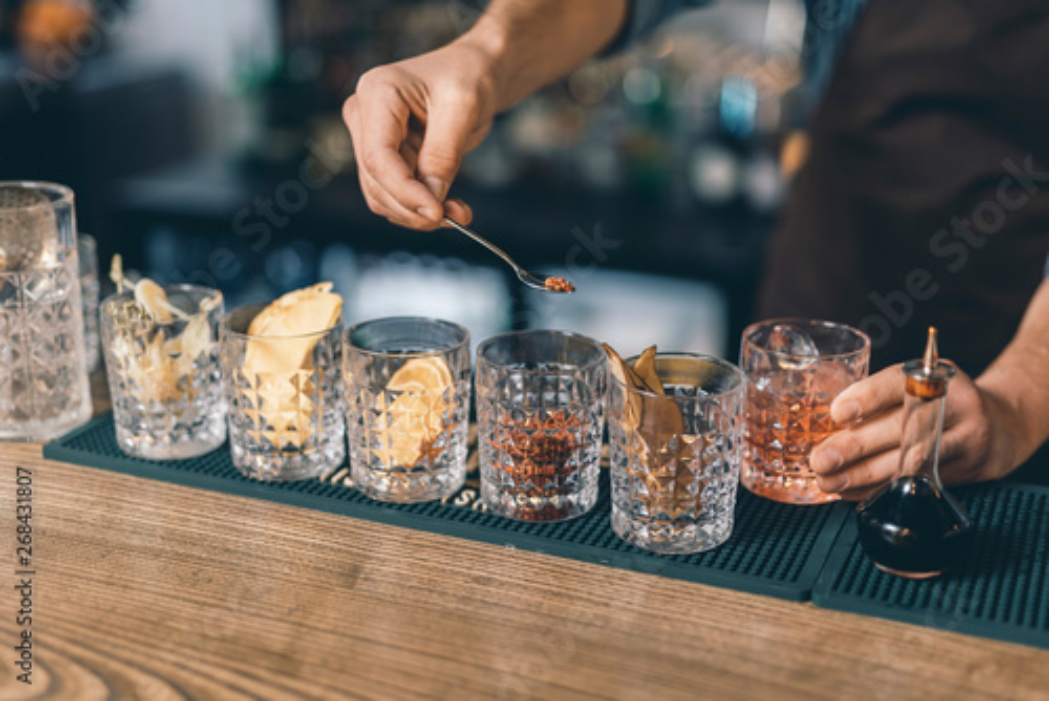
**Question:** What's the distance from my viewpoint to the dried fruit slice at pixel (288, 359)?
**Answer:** 123 centimeters

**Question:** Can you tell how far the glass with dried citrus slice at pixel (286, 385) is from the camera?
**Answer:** 123 centimeters

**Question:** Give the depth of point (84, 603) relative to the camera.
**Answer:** 109 centimeters

